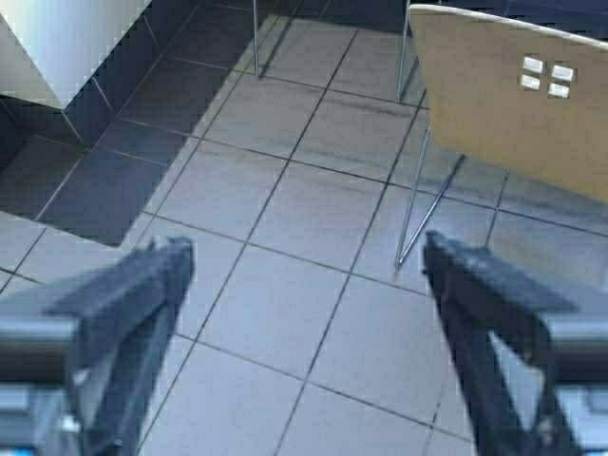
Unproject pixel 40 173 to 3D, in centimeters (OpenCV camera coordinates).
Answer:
(-83.2, -11.5, 173.3)

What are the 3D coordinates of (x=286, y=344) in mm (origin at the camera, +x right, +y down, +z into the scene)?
(-102, 293, 1365)

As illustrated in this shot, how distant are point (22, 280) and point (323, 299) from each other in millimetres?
778

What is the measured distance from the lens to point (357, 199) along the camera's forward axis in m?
1.549

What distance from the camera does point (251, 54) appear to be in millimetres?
1896

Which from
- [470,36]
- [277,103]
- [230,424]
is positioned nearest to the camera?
[470,36]

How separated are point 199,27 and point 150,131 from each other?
452mm

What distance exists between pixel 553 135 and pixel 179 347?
3.104 feet

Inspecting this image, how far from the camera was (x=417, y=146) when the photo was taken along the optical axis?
162.1 centimetres

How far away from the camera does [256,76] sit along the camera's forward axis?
1838 millimetres

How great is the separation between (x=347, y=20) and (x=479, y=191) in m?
0.760

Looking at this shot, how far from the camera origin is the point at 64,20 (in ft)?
4.974

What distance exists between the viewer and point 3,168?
1752mm

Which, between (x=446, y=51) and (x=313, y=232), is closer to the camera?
(x=446, y=51)

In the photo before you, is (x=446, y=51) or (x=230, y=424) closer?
(x=446, y=51)

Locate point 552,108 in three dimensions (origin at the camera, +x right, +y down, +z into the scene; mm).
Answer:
(298, -142, 826)

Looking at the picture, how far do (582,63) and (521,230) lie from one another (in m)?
0.776

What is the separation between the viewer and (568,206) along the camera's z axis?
57.52 inches

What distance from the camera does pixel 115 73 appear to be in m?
1.744

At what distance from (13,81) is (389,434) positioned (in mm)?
1280

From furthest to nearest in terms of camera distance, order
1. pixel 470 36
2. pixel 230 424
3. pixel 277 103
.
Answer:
pixel 277 103 → pixel 230 424 → pixel 470 36

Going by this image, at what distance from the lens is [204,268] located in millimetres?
1498

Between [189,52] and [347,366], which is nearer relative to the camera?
[347,366]
